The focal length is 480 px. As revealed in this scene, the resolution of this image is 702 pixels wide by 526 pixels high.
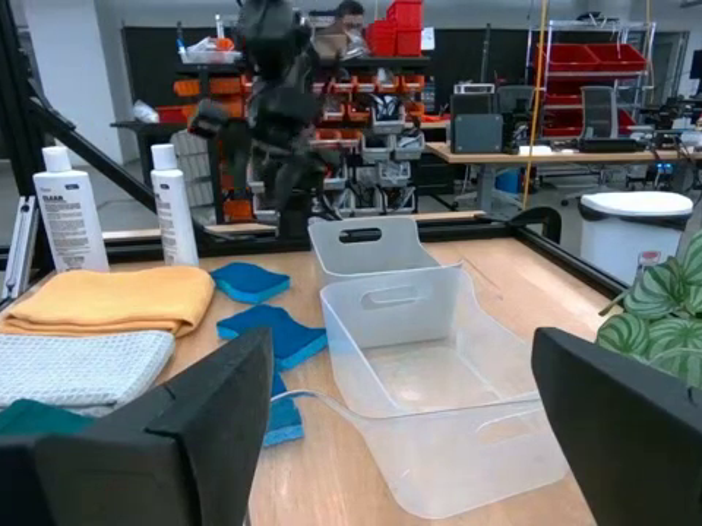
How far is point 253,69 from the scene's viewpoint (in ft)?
1.82

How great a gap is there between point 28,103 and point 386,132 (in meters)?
1.83

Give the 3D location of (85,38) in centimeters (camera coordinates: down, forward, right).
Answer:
(-228.2, 483.4, -269.5)

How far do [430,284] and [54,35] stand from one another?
5765 millimetres

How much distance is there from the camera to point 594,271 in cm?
59.6

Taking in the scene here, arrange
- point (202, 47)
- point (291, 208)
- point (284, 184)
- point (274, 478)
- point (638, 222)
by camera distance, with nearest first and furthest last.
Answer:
point (274, 478)
point (284, 184)
point (291, 208)
point (638, 222)
point (202, 47)

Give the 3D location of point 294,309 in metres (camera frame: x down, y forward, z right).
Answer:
(0.055, 0.562, -0.066)

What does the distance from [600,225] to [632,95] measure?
11.838 ft

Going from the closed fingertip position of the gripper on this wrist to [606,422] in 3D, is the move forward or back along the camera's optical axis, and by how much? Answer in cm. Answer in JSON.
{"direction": "back", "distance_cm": 3.0}

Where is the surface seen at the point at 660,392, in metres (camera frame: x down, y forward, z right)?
(0.020, 0.070, 0.048)

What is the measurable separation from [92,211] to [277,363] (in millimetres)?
365

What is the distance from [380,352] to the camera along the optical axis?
0.46 meters

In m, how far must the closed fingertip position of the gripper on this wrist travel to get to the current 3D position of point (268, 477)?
0.25

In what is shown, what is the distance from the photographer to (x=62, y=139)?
2.171 ft

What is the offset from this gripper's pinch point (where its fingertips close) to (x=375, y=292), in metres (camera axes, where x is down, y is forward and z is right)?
(0.009, 0.332, 0.009)

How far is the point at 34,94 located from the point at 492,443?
71.9cm

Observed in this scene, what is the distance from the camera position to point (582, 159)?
229.1 centimetres

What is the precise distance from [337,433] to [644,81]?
18.210 feet

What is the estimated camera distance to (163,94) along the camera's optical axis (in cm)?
491.7

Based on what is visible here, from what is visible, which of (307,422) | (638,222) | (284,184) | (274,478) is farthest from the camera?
(638,222)

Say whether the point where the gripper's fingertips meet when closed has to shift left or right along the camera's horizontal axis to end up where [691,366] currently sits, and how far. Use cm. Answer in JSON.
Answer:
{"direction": "right", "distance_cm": 20.4}

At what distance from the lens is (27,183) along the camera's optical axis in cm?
67.3

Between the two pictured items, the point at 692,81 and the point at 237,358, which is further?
the point at 692,81

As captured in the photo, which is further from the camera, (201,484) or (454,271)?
(454,271)

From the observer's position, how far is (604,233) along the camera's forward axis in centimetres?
198.1

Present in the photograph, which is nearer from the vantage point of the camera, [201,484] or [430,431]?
[201,484]

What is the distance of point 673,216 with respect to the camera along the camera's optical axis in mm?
1913
